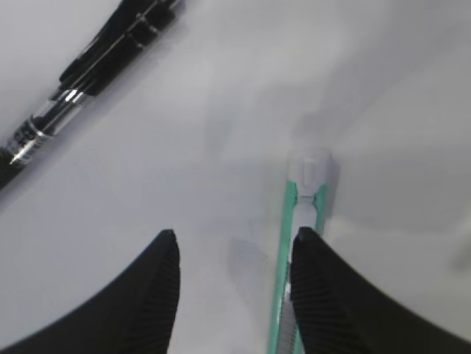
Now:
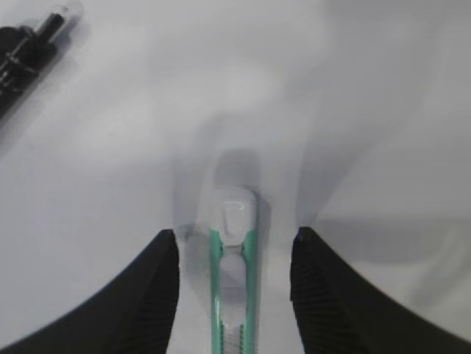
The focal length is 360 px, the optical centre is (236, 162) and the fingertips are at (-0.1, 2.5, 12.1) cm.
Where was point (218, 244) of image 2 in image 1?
[294, 194]
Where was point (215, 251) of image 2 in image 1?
[291, 199]
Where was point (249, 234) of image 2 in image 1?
[321, 187]
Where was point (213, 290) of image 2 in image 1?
[281, 239]
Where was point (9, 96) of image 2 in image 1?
[134, 51]
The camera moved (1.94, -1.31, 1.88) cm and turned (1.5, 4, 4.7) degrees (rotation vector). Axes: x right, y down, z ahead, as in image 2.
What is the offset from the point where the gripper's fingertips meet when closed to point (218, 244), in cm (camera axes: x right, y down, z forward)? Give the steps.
Match in image 1: (294, 194)
Lens distortion: small
With the camera's turn undone = (294, 194) rotated by (-1.5, -4, -4.7) degrees = (271, 199)
Parallax in x = 271 - 218 = 53 px
Pixels from centre = 271 - 236 = 35 px
Depth = (focal length * move right - pixels from centre * move ahead) / parallax = (360 * 1.94 - 35 * 1.88) / 53 = (698.4 - 65.8) / 53 = 632.6 / 53 = 11.9 cm
Right of the camera = (x - centre x) * depth / focal length = (218 - 236) * 11.9 / 360 = -0.6 cm
Down from the camera = (y - centre y) * depth / focal length = (244 - 162) * 11.9 / 360 = 2.7 cm
From the fingertips = (right, down, depth) - fingertips = (-0.6, 2.7, 11.9) - (-0.1, 2.5, 12.1) = (-0.5, 0.2, -0.2) cm
If I closed now, would that point be between the fingertips? yes
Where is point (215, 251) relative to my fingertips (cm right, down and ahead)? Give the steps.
Match in image 1: (291, 199)
Lens distortion: small
With the camera's turn undone = (291, 199) rotated by (-1.5, -4, -4.7) degrees = (269, 205)
Parallax in x = 269 - 215 = 54 px
Pixels from centre = 269 - 236 = 33 px
Depth = (focal length * move right - pixels from centre * move ahead) / parallax = (360 * 1.94 - 33 * 1.88) / 54 = (698.4 - 62.04) / 54 = 636.36 / 54 = 11.8 cm
Right of the camera = (x - centre x) * depth / focal length = (215 - 236) * 11.8 / 360 = -0.7 cm
Down from the camera = (y - centre y) * depth / focal length = (251 - 162) * 11.8 / 360 = 2.9 cm
From the fingertips = (right, down, depth) - fingertips = (-0.7, 2.9, 11.8) - (-0.1, 2.5, 12.1) = (-0.6, 0.4, -0.3) cm
If I closed now, would that point be between the fingertips? yes
